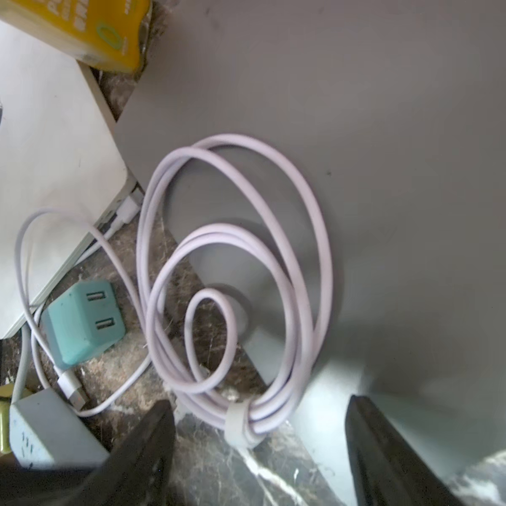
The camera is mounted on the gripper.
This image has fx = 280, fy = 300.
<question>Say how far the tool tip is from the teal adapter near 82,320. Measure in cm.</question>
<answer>13.5 cm</answer>
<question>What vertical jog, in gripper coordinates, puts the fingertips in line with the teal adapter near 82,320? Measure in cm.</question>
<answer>down 2.5 cm</answer>
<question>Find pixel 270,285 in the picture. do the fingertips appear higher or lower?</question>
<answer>lower</answer>
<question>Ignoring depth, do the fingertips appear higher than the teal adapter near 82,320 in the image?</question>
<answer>no</answer>
